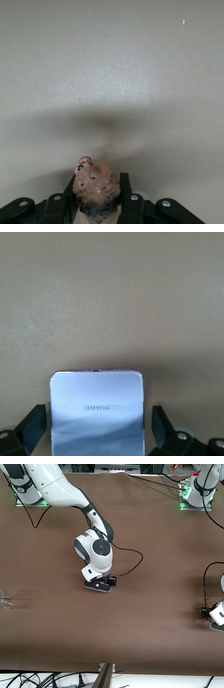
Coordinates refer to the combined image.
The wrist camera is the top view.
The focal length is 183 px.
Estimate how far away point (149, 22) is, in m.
0.173
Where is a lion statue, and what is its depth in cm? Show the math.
Location: (98, 183)
Edge pixels: (72, 190), (120, 190)
Size in the image = 120 - 72 = 48 px
True size ≈ 3.4 cm
Depth = focal length * true size / size in the image = 183 * 3.4 / 48 = 13.0 cm
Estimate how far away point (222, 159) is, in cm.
18.2
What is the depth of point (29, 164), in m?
0.176
